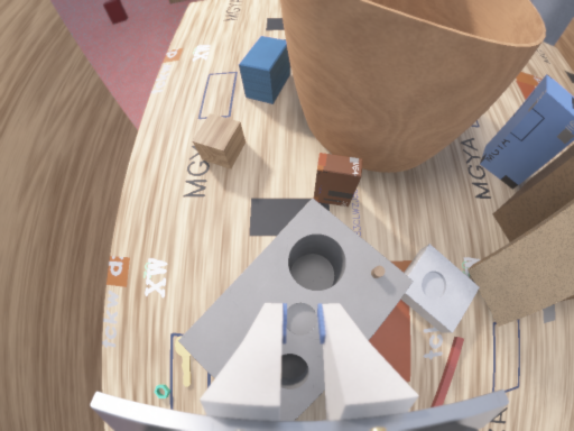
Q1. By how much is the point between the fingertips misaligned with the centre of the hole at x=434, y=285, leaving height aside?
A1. Around 121 mm

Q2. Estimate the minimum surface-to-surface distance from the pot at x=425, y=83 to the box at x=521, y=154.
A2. Around 39 mm

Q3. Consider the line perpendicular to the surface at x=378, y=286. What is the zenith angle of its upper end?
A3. Around 0 degrees

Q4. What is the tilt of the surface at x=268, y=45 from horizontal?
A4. Around 0 degrees

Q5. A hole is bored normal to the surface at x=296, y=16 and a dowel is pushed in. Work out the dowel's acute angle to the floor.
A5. Around 2 degrees

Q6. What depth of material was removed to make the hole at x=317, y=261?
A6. Around 62 mm

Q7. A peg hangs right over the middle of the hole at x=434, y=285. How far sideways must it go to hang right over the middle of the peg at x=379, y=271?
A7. Around 68 mm

